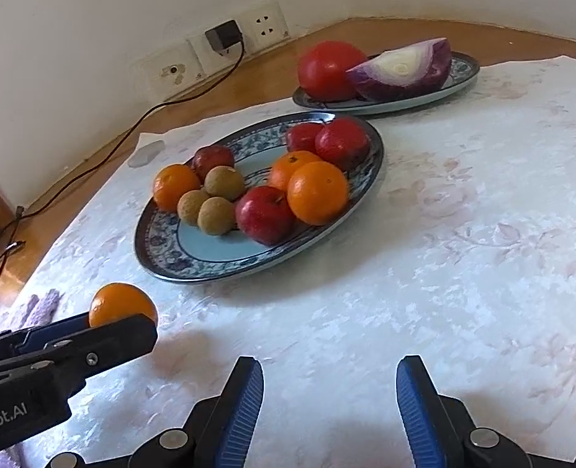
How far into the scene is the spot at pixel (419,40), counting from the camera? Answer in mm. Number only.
458
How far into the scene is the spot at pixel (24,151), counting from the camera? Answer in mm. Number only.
529
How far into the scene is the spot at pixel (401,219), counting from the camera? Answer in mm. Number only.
197
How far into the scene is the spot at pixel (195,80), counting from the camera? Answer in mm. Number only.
628
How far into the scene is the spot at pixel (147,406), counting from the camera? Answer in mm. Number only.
164
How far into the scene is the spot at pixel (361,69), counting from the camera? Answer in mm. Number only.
260
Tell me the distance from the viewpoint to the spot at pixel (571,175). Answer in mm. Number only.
172
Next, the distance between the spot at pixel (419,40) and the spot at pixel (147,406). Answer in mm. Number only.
519
